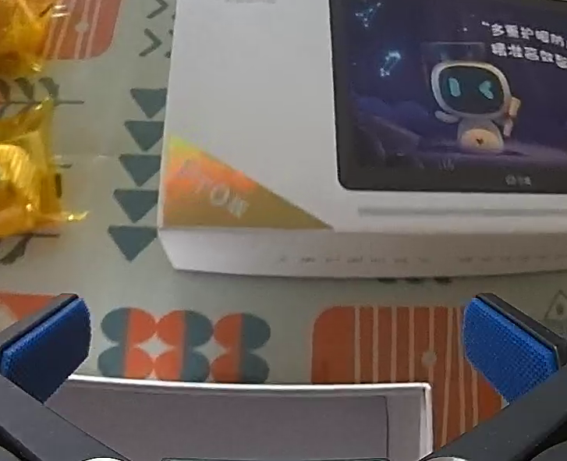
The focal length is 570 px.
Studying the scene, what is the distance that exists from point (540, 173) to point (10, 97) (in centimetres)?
28.3

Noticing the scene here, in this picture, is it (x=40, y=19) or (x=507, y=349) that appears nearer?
(x=507, y=349)

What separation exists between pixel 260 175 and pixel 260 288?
79mm

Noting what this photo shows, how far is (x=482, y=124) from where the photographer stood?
24.2 cm

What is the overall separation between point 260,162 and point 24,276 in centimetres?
14.2

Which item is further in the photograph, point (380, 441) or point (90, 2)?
point (90, 2)

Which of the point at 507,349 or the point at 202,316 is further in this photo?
the point at 202,316

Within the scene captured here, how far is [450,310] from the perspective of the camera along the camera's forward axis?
292 mm

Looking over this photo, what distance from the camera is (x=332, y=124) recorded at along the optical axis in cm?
23.6

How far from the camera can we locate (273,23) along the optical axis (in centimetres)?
24.8

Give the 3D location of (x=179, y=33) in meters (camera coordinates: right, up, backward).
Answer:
(-0.046, 0.086, -0.243)

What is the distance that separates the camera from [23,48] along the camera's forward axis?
0.295 metres

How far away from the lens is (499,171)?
23.7cm

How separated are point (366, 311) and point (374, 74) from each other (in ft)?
0.382

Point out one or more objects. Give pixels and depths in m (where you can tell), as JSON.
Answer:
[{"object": "white tablet box", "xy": [416, 94], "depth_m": 0.244}, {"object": "open white empty box", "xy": [252, 405]}]

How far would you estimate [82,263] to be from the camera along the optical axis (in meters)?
0.284

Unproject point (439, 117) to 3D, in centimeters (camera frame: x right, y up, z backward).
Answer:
(6.7, 4.8, -24.1)

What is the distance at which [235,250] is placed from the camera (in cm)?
24.1
